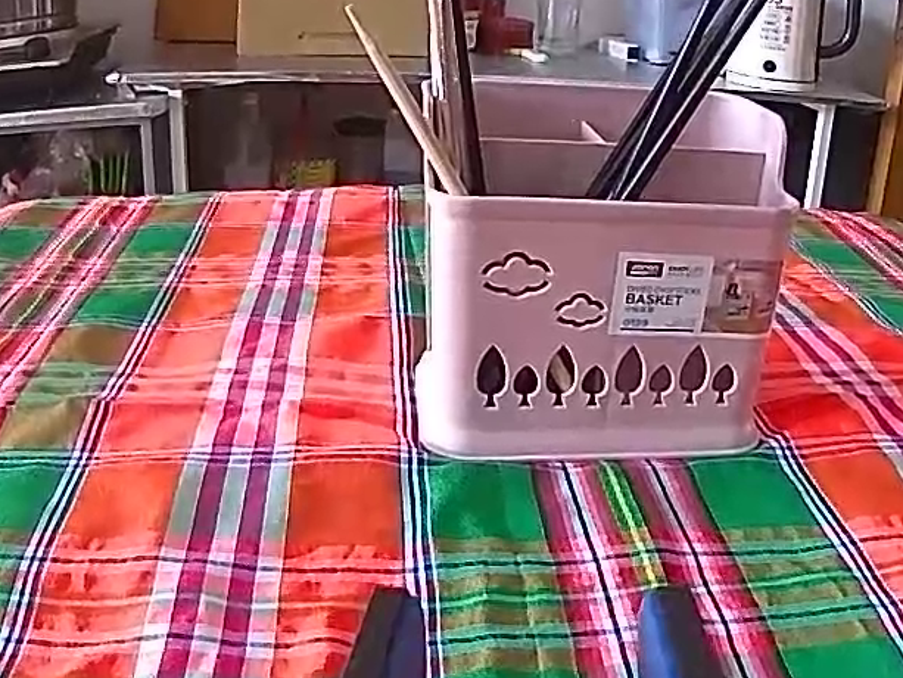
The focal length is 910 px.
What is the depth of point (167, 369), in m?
0.41
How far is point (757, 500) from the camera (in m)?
0.35
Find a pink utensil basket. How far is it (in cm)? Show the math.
Location: (587, 327)
Endpoints: (428, 266), (778, 286)
Span in pixels = √((778 − 428)² + (286 − 266)²) = 351 px
Real span ≈ 14.1 cm
Distance = focal length × real span / span in pixels = 910 × 14.1 / 351 = 36.6 cm
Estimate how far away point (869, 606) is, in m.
0.30
